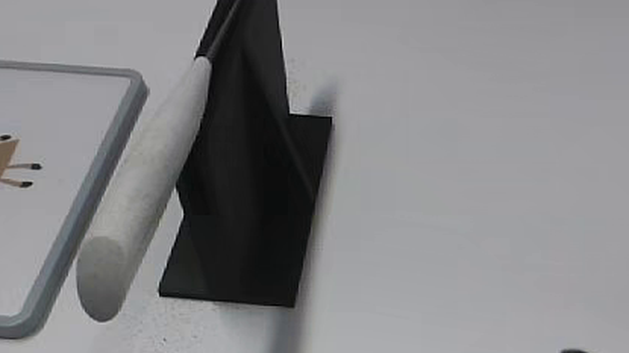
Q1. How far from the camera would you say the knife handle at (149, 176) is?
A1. Somewhere near 0.276m.

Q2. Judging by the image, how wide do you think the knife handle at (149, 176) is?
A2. Roughly 0.023m.

